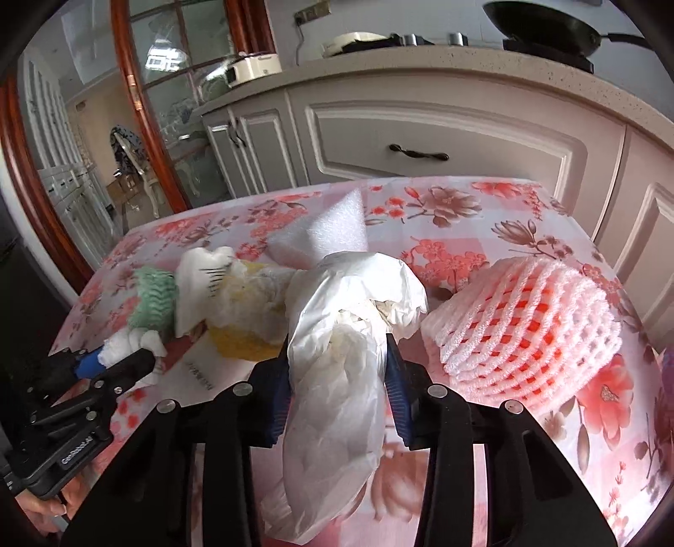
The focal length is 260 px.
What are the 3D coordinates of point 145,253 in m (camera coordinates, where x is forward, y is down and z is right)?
(0.334, -0.039, -0.314)

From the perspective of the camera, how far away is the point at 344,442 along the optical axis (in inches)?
2.97

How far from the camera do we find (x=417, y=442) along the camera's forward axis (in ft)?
0.208

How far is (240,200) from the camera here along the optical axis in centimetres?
37.9

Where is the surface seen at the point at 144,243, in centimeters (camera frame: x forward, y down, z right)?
(36.4, -6.1, -34.6)

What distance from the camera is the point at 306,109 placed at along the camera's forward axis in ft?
1.819

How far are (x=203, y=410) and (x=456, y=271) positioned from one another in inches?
8.01

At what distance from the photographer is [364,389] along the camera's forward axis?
91 millimetres

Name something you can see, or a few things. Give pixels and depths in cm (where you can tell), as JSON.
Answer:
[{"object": "white crumpled paper bag", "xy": [337, 378], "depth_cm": 9.2}, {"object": "pink foam fruit net", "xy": [525, 328]}]

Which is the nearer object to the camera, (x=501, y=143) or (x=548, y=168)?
(x=548, y=168)

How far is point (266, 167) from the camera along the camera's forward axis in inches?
34.22

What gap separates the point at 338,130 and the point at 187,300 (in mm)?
528

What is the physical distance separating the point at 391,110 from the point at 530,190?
29.4cm

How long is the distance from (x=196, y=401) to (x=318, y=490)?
0.345ft

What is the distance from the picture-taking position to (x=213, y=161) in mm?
1339

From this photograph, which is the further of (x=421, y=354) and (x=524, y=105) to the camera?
(x=524, y=105)

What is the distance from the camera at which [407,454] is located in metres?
0.115

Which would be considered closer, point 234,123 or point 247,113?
point 247,113
